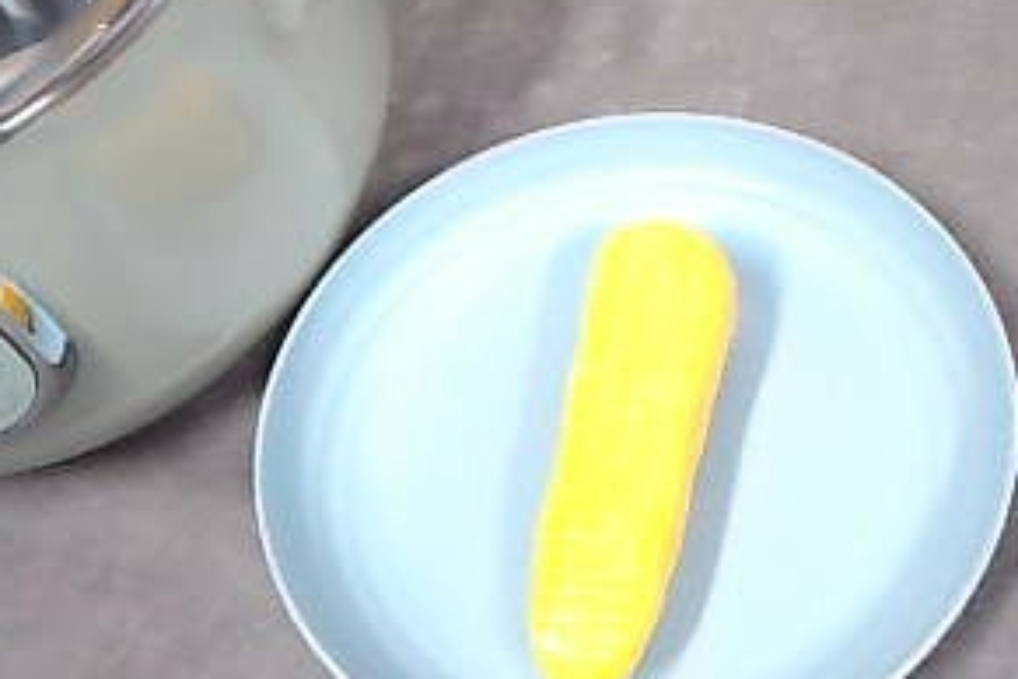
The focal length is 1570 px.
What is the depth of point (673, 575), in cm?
40.7
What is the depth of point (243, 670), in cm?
42.3
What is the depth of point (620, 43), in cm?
51.0
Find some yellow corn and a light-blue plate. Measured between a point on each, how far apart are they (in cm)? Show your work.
Yellow corn: pixel (659, 292), depth ≈ 40.8 cm
Light-blue plate: pixel (862, 460), depth ≈ 41.2 cm
Difference in the image plane ≈ 6.9 cm
Depth difference = 41.2 - 40.8 = 0.4 cm
Total distance = √(difference in the image plane² + depth difference²) = √(6.9² + 0.4²) = 6.9 cm
